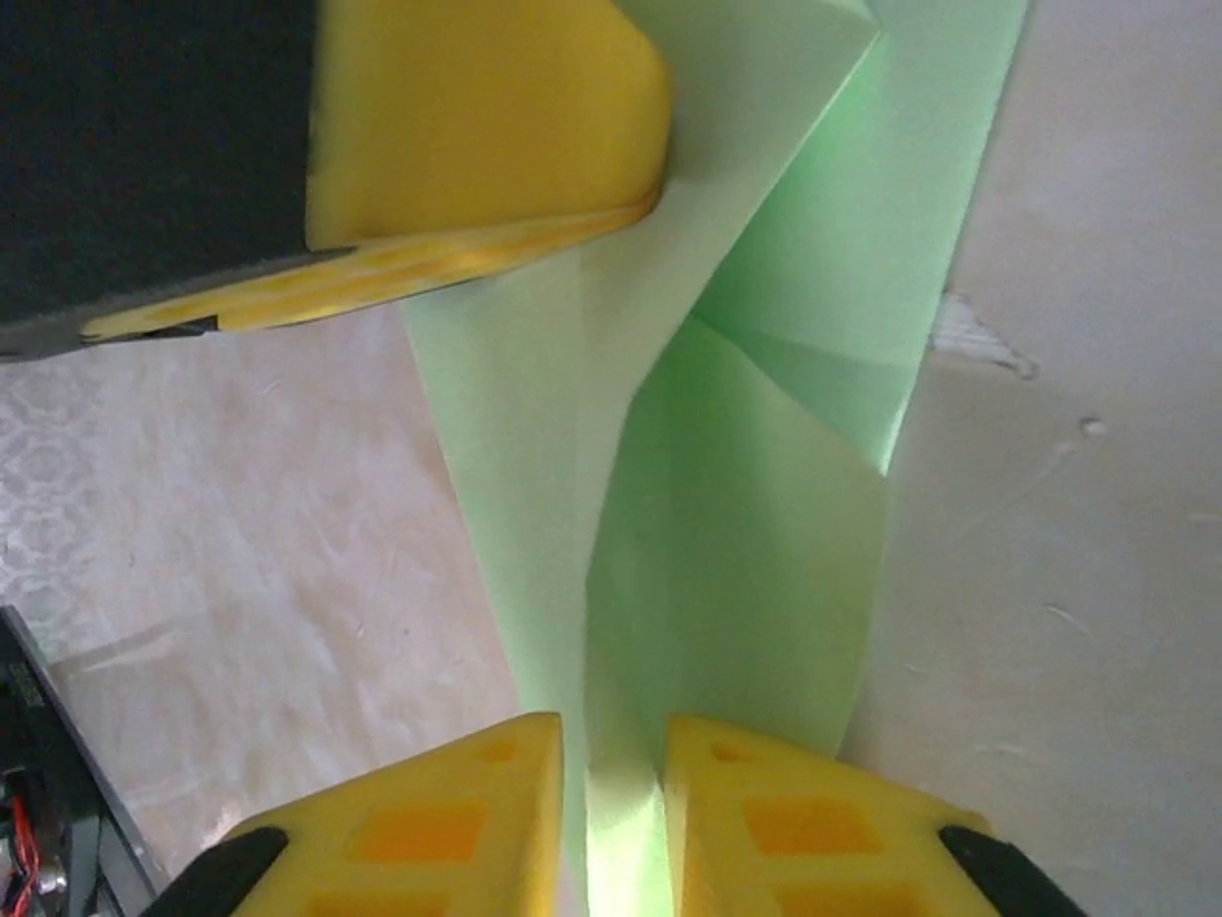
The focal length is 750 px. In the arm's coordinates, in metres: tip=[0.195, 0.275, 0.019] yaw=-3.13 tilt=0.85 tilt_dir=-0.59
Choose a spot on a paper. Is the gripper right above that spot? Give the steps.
Paper: pixel (537, 354)
Spot straight below the gripper: (658, 732)
Offset right in the picture ≈ -0.021 m
Offset up in the picture ≈ 0.052 m
Picture right, in the arm's axes = (cos(yaw), sin(yaw)) = (cos(-3.13), sin(-3.13)) = (-1.000, -0.012)
Picture up, in the arm's axes = (-sin(yaw), cos(yaw)) = (0.012, -1.000)
Move = offset right × picture right + offset up × picture up = -0.021 × (-1.000, -0.012) + 0.052 × (0.012, -1.000) = (0.022, -0.052) m
New position = tip + move = (0.195, 0.275) + (0.022, -0.052) = (0.217, 0.223) m
Distance to move = √(0.022² + (-0.052)²) = 0.056 m
Lined up (within 0.02 m)? 0.056 ≥ 0.02, so no
